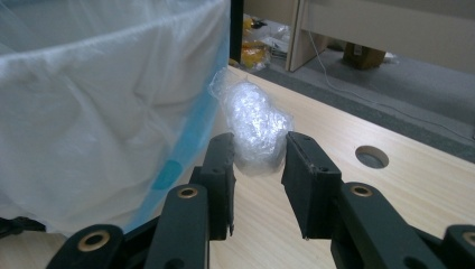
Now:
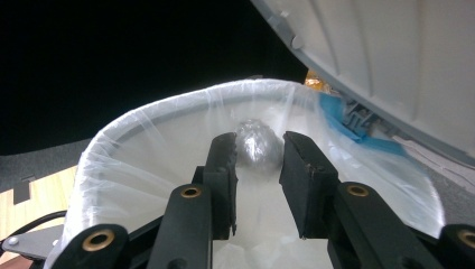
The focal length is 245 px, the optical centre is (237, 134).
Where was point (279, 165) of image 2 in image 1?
moved
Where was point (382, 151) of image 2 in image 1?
out of view
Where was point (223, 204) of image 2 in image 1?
on the gripper
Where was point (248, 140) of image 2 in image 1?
moved
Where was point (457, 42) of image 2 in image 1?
out of view
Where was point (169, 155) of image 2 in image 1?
[39, 44]
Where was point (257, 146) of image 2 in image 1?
moved
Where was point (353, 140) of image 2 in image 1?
out of view
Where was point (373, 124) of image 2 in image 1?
out of view
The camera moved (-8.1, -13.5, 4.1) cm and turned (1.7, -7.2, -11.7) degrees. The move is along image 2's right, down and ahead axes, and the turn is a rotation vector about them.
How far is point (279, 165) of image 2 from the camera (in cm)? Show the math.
Same point in image 1: it moved, so can't triangulate
Depth ≈ 10.8 cm
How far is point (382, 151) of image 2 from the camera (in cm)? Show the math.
Same point in image 1: out of view, so can't triangulate
Depth ≈ 17.1 cm
